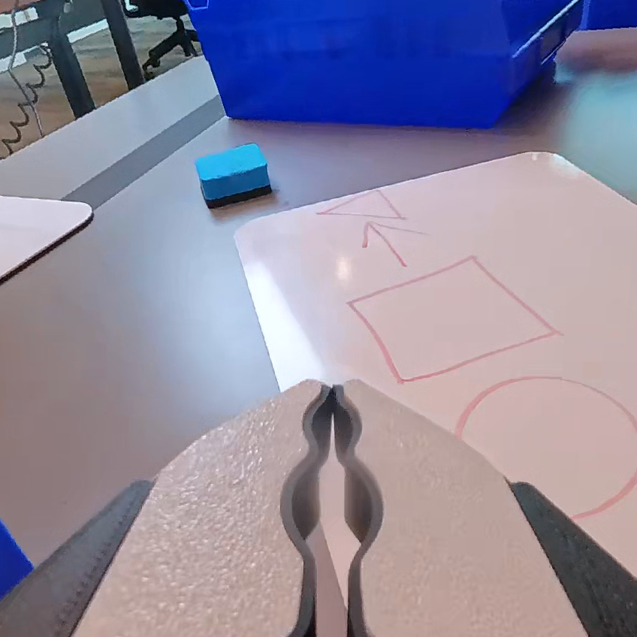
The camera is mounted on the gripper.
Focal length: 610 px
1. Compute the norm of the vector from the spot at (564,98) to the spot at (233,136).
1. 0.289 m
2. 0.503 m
1. 0.289 m
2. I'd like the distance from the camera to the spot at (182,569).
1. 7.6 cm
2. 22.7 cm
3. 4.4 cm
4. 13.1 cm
1. 7.6 cm
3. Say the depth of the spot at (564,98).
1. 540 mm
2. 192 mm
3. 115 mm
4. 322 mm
1. 540 mm
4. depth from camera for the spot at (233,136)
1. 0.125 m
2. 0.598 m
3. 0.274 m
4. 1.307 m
2. 0.598 m
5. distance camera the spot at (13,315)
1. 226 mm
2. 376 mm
2. 376 mm
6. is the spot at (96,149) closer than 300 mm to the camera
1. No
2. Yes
1. No
